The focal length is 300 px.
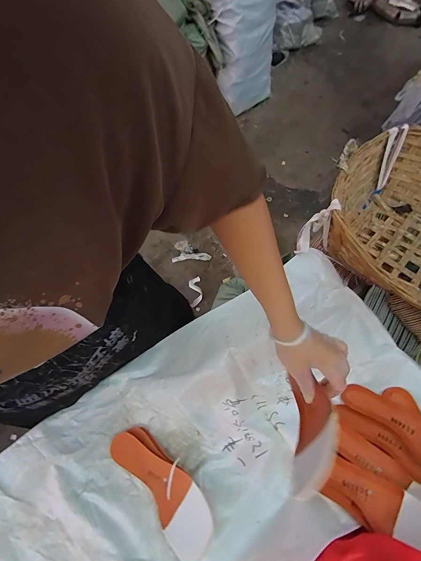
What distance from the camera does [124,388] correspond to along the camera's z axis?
0.638m

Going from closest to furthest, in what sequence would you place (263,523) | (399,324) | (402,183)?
(263,523) → (399,324) → (402,183)

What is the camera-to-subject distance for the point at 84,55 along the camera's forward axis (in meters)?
0.186

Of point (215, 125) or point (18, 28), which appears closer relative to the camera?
point (18, 28)

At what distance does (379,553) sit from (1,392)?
21.67 inches

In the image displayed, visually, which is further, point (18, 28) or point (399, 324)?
point (399, 324)

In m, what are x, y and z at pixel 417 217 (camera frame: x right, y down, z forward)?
(0.585, -0.174, 0.871)

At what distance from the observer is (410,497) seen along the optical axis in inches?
18.57

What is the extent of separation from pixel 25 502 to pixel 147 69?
2.356 feet

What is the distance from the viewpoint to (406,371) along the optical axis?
602 millimetres

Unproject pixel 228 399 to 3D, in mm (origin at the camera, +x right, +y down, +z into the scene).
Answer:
(35, 241, 598)

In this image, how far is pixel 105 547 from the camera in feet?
1.674

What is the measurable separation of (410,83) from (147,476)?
2062 millimetres

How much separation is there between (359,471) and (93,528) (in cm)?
49.1

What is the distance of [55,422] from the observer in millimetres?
607

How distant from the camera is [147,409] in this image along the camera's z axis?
0.617 metres

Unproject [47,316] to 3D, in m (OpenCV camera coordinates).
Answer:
(-0.135, 0.030, 0.249)

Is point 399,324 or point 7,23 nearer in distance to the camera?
point 7,23

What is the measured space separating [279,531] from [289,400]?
0.735 feet

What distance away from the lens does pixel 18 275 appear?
21.1 centimetres

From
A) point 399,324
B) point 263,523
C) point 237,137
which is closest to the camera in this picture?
point 237,137

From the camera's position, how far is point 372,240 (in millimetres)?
826

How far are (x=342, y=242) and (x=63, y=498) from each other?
75.7 cm
